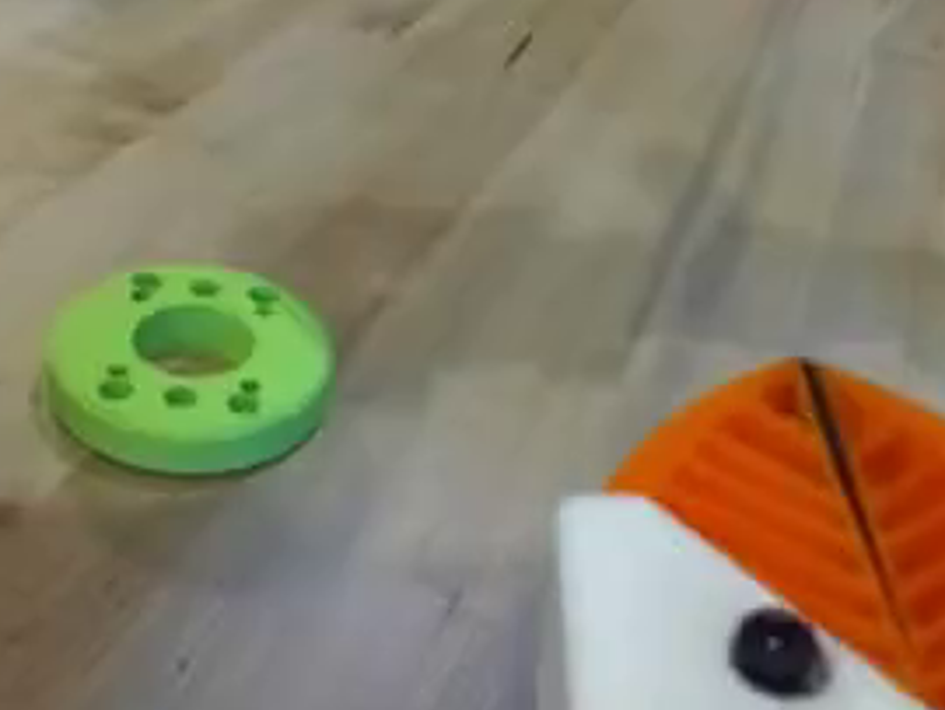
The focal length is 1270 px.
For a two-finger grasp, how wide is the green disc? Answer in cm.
8.5 cm, roughly.
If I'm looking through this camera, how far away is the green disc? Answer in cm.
42.4 cm, roughly.
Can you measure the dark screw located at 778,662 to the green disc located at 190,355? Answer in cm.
Looks like 34.0 cm.
